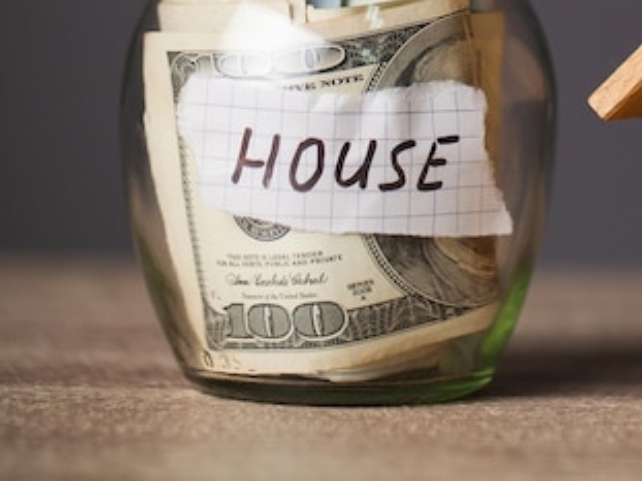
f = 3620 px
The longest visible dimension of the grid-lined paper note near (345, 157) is 0.060m.
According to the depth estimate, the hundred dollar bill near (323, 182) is 0.691m from the camera.
